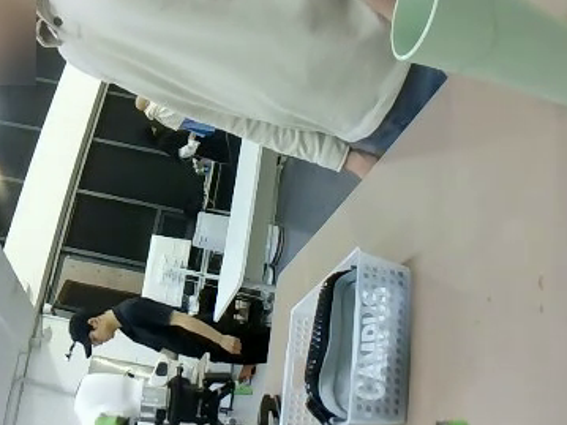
> Which is farther away in this picture, the spot at pixel column 318, row 108 or the spot at pixel column 100, row 3?
Options: the spot at pixel column 100, row 3 | the spot at pixel column 318, row 108
the spot at pixel column 318, row 108
> dist the spot at pixel column 56, row 5 to the spot at pixel column 318, row 108?
Options: 42.7 cm | 21.8 cm
42.7 cm
> Depth of the spot at pixel column 68, row 7 from the viewer?
Options: 76.6 cm | 42.9 cm
76.6 cm
> What is the depth value of the spot at pixel column 56, row 5?
Options: 155.2 cm | 77.0 cm
77.0 cm
> From the viewpoint of this shot, is the spot at pixel column 112, row 38 under 30 cm away?
Options: No | Yes
No
> Give the 3D distance separating the spot at pixel column 68, row 7 and the spot at pixel column 112, row 38.
Options: 18.1 cm | 8.2 cm | 3.7 cm
8.2 cm
